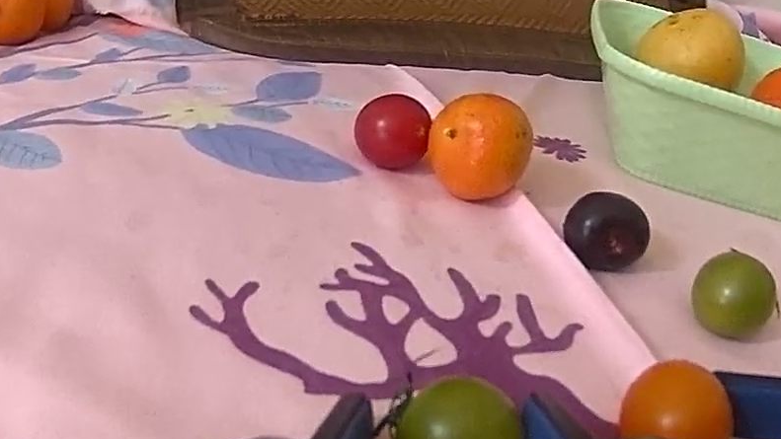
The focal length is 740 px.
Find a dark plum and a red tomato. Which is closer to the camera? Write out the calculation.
Dark plum: pixel (604, 230), depth: about 24.1 cm
Red tomato: pixel (392, 131), depth: about 27.0 cm
Compare the depths: 24.1 < 27.0
Closer to the camera: dark plum
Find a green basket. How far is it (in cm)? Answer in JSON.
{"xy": [698, 154], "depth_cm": 30.7}
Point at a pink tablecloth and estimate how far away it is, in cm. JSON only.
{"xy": [46, 272], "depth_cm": 18.7}
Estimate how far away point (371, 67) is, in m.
0.38
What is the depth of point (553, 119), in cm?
36.4
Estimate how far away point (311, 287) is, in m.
0.21
